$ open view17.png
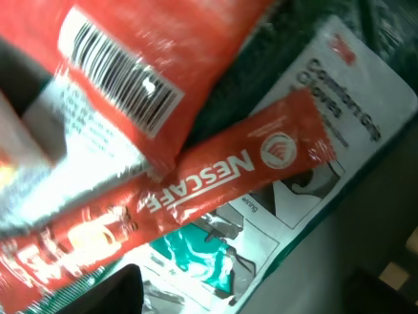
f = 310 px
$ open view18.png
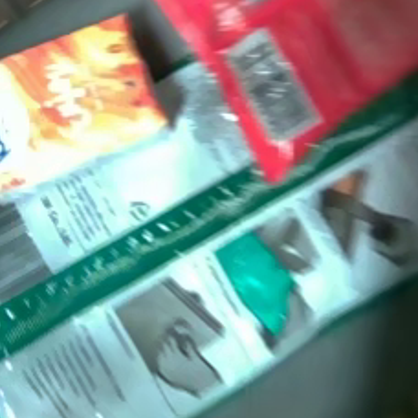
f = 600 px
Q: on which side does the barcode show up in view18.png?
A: right
